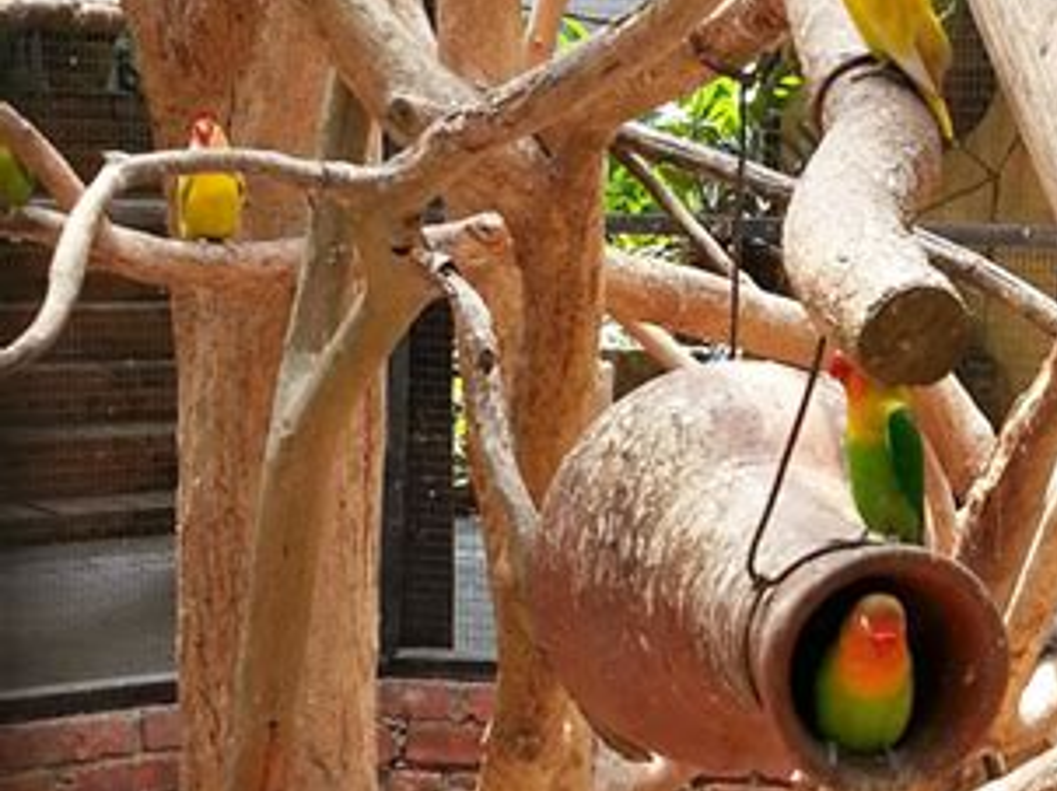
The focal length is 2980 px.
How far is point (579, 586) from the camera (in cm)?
161.3
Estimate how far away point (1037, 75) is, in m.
1.267
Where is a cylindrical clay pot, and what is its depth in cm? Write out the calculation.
Position in the image: (705, 603)
Edges: (565, 463), (974, 743)
Span in the image = √((974 - 565)² + (743 - 463)²) = 496 px
Real span ≈ 25.1 cm
Depth = focal length × real span / span in the image = 2980 × 25.1 / 496 = 150.8 cm
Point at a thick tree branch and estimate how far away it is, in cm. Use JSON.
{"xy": [292, 589], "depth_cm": 203.8}
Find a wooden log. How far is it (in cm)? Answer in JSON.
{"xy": [862, 187], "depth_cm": 132.6}
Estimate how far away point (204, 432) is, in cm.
251.1
